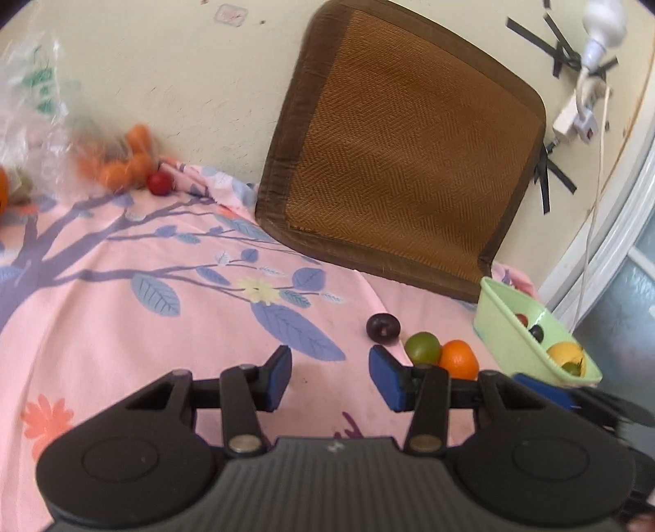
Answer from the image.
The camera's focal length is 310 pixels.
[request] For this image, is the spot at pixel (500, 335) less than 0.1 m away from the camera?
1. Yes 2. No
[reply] 2
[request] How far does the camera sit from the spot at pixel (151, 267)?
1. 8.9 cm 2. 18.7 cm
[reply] 2
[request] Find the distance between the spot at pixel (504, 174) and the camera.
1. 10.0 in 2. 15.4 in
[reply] 2
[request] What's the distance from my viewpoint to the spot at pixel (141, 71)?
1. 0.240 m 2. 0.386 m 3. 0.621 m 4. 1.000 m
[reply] 1
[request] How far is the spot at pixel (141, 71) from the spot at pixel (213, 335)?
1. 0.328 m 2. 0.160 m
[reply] 1
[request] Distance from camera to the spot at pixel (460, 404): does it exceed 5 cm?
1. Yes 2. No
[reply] 1
